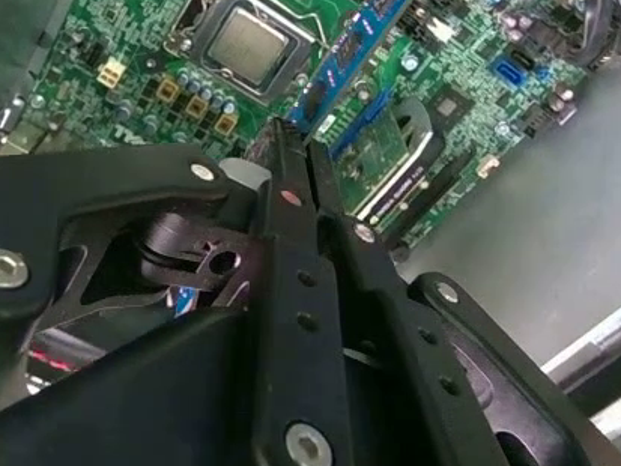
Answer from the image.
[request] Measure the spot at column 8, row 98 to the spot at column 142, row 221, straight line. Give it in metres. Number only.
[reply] 0.259
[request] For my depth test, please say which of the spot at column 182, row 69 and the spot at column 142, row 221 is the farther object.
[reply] spot at column 182, row 69
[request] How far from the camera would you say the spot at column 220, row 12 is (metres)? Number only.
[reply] 0.291
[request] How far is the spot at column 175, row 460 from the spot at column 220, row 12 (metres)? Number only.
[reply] 0.265
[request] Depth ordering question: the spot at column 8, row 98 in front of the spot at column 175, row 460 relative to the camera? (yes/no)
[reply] no
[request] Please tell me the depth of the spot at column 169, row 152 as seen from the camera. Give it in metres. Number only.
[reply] 0.115
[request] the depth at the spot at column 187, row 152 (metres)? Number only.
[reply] 0.119
